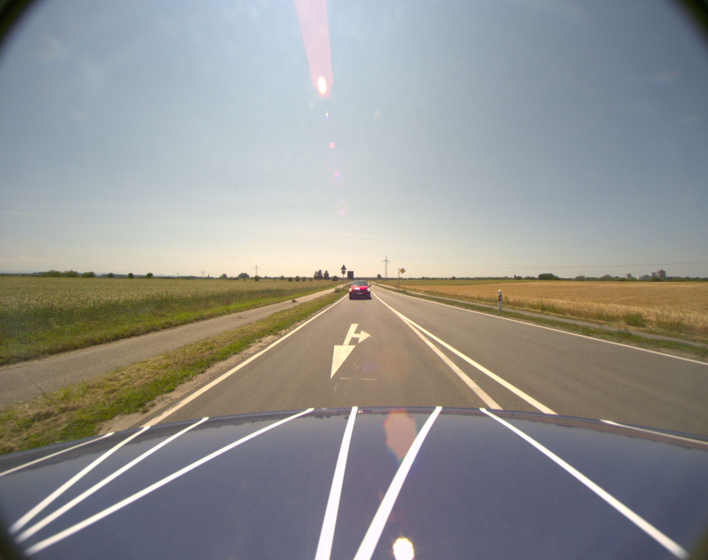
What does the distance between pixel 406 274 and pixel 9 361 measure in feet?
104

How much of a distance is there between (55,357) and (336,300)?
51.9 ft

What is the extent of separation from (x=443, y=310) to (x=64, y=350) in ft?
44.8

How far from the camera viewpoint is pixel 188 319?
35.0 ft

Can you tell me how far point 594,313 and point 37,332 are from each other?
917 inches

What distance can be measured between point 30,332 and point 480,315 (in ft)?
50.4

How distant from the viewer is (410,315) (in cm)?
1132

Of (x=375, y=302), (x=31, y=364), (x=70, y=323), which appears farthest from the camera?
(x=375, y=302)

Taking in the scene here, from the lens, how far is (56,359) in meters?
5.95

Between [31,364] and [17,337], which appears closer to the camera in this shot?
[31,364]

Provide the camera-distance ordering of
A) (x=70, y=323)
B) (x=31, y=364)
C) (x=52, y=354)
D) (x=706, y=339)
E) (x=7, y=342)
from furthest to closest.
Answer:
(x=706, y=339) > (x=70, y=323) > (x=7, y=342) > (x=52, y=354) > (x=31, y=364)

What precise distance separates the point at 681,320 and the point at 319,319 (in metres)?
15.1

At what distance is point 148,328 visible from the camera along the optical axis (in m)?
8.46

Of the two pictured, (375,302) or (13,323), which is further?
(375,302)

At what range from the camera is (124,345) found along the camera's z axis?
24.4ft

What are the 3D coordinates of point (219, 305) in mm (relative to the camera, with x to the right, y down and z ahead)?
(-8570, 1397, 15705)

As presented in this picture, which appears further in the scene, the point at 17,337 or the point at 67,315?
the point at 67,315

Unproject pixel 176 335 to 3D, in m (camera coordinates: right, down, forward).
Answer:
(-6.32, 1.83, 8.76)

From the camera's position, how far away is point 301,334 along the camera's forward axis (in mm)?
7908

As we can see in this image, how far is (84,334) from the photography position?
7658 millimetres

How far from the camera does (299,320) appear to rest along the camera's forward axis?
10640mm

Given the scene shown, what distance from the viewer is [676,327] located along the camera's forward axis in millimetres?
10286

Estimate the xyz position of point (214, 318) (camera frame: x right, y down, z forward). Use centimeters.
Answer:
(-679, 173, 1193)
